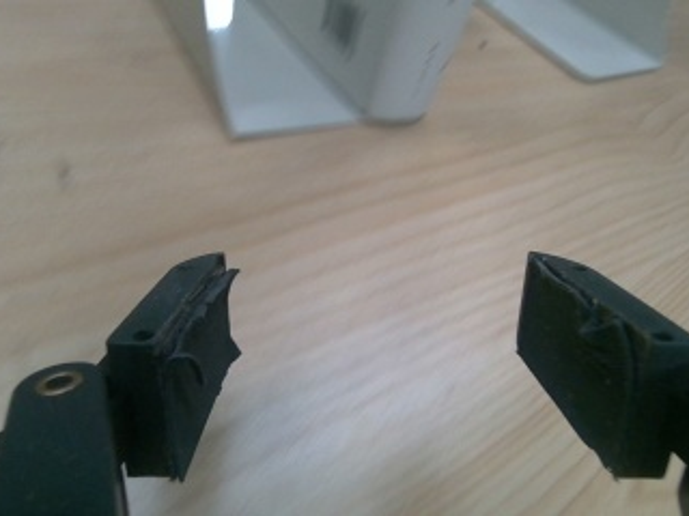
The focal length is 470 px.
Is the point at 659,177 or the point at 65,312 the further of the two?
the point at 659,177

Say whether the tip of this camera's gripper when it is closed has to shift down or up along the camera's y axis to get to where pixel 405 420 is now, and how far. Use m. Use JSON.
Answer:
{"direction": "down", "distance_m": 0.039}

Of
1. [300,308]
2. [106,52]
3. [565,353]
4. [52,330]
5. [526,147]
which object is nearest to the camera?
[565,353]

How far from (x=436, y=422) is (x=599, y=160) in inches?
6.98

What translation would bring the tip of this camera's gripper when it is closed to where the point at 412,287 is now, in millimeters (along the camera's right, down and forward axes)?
(17, 3, 47)

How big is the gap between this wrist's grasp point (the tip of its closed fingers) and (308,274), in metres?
0.04

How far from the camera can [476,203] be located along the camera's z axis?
19.5 cm

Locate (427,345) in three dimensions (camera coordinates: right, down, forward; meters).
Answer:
(0.026, 0.027, 0.147)

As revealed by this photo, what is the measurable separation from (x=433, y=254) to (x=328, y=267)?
0.04 metres

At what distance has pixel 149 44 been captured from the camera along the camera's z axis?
0.21 m

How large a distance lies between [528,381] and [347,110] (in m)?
0.14

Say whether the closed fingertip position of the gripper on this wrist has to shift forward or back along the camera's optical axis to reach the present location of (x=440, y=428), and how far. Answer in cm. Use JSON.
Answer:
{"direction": "forward", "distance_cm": 1.8}

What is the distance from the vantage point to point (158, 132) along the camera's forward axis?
0.580 ft

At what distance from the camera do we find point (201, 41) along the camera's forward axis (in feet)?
0.66

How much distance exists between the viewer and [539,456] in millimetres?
133

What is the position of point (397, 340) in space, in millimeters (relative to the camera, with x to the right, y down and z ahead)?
(16, 26, 146)

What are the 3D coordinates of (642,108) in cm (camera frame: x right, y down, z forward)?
(18.1, -9.1, 29.0)

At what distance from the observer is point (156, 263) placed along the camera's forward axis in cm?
14.1

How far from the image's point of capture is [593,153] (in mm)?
242

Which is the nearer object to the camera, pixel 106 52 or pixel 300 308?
pixel 300 308

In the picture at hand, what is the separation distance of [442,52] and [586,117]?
0.12 metres

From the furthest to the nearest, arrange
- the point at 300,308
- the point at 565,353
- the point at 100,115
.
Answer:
the point at 100,115, the point at 300,308, the point at 565,353

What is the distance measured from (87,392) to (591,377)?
7.7 cm

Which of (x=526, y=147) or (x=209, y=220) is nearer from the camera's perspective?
(x=209, y=220)

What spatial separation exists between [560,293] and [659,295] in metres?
0.13

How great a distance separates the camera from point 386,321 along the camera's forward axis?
149 millimetres

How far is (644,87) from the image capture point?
1.017ft
